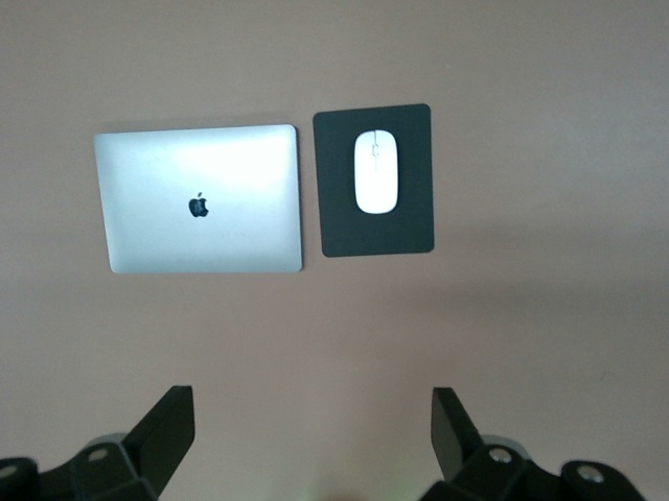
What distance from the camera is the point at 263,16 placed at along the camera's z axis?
552 millimetres

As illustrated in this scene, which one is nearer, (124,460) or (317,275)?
(124,460)

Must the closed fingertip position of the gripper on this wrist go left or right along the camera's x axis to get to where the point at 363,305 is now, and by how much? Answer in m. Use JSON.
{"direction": "right", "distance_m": 0.049}

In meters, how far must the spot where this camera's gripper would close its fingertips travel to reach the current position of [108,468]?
0.08

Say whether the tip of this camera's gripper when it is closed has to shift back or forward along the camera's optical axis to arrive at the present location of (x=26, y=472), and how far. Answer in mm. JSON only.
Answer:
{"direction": "back", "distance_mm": 68}

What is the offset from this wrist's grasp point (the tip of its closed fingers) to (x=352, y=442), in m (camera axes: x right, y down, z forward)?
(0.035, 0.243, 0.494)

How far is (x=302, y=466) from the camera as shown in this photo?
2.211ft

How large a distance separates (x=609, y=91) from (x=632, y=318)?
1.059ft

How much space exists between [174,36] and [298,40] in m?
0.18

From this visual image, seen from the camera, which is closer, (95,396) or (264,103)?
(264,103)

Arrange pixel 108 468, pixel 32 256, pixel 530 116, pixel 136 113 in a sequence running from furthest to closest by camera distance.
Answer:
pixel 32 256 → pixel 136 113 → pixel 530 116 → pixel 108 468

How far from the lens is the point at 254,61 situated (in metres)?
0.56

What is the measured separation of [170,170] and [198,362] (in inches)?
12.06

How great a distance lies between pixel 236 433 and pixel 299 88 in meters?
0.56

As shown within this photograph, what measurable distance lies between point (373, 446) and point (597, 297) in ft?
1.35

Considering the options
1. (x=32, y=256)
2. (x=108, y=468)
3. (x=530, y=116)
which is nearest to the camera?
(x=108, y=468)

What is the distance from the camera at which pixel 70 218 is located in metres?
0.63

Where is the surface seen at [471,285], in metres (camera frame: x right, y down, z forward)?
(0.197, 0.045, 0.596)

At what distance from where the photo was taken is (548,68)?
0.53 metres

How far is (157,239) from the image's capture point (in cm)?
61.9

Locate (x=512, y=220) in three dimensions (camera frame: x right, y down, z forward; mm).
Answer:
(249, -49, 574)

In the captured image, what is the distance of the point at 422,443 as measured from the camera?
648 millimetres

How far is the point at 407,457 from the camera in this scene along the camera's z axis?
0.66 m

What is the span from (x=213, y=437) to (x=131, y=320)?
23.9 centimetres

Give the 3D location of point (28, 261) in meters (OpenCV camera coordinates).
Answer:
(-0.499, 0.010, 0.648)

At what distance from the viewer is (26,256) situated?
64.7 cm

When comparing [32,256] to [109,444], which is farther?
[32,256]
